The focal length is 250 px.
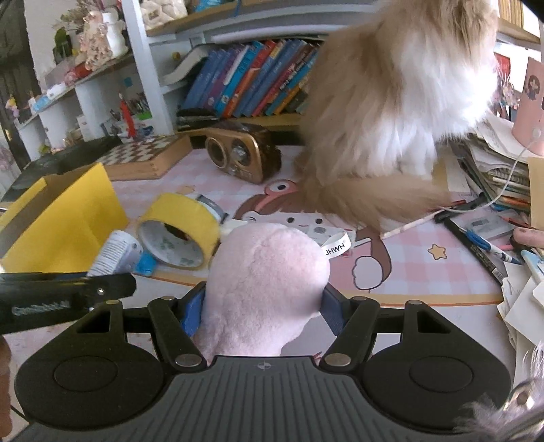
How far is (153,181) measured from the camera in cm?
49.9

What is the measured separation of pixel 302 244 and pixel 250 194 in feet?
0.905

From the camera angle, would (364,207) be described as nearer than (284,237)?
No

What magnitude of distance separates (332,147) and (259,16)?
0.428 m

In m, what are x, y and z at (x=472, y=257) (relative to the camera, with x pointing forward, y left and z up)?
(0.225, -0.252, -0.038)

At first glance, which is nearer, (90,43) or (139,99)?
(90,43)

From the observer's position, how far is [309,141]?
1.177 ft

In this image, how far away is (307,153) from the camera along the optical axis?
0.380 m

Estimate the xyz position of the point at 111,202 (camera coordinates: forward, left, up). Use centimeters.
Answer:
(35.2, 23.8, 3.7)

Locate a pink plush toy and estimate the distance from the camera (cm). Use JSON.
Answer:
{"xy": [265, 282], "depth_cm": 11.7}

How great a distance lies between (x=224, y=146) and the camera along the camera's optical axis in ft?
1.347

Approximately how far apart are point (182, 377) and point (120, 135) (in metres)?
0.936

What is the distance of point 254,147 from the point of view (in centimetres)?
36.4

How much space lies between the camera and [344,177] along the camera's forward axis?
0.327m

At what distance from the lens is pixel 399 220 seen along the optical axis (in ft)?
0.945

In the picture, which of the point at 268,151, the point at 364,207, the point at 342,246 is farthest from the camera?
the point at 268,151

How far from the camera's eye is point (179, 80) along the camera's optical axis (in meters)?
0.587

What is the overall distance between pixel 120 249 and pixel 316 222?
0.760 feet
